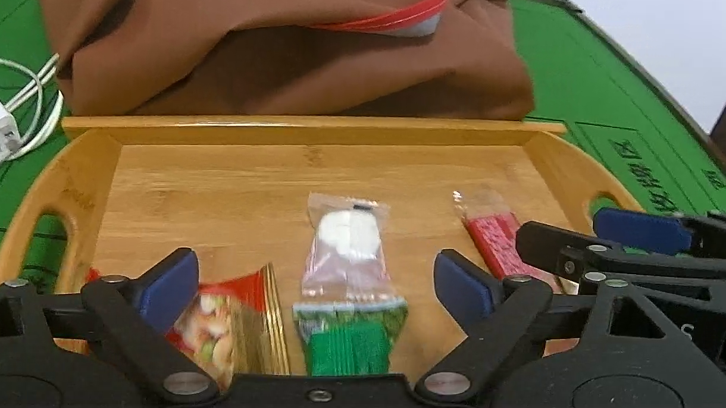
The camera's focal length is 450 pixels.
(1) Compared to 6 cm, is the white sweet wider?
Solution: no
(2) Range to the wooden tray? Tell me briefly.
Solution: Around 24.8 cm.
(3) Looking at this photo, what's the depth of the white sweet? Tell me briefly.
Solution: Maybe 22.0 cm.
